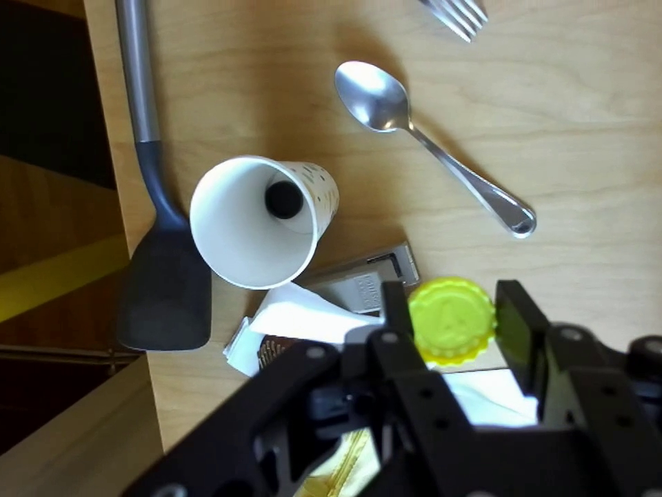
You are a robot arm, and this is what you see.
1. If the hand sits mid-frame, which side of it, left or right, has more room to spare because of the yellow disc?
left
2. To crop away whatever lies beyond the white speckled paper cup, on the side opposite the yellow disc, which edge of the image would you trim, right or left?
left
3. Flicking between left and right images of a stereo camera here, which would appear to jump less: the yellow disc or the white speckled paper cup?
the white speckled paper cup
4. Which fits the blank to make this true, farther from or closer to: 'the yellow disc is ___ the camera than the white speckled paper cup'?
closer to
